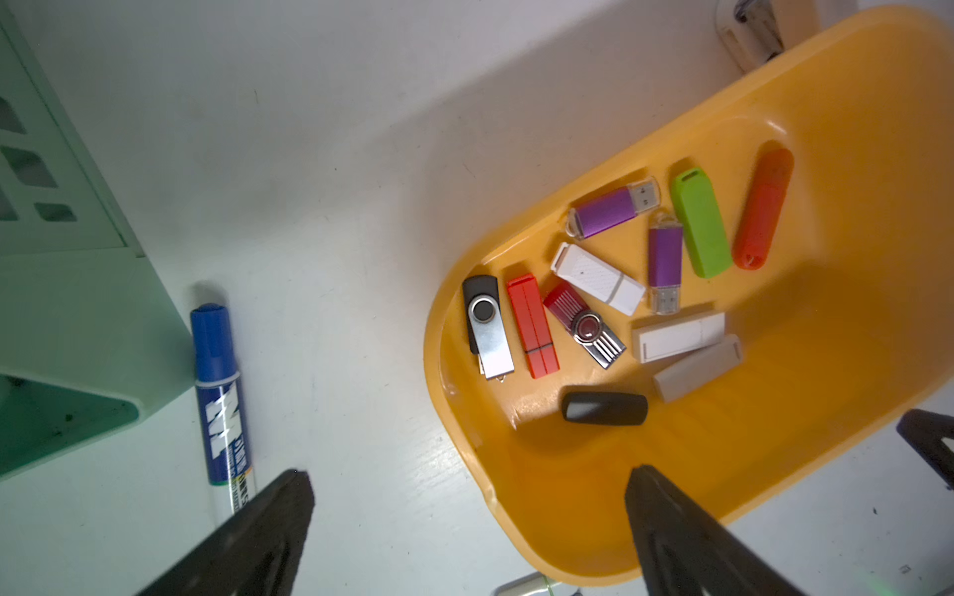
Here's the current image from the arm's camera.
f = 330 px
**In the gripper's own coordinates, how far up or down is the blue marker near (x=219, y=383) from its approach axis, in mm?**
down: 21 mm

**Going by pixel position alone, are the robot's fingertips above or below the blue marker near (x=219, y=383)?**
below

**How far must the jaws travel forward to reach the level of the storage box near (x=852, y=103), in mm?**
approx. 108 mm

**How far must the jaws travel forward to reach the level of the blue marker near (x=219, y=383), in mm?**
approx. 64 mm

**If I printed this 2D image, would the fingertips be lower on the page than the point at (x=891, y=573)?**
no

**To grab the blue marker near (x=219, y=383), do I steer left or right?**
left

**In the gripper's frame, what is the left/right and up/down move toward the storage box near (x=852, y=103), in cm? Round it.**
right: 17 cm, up: 9 cm

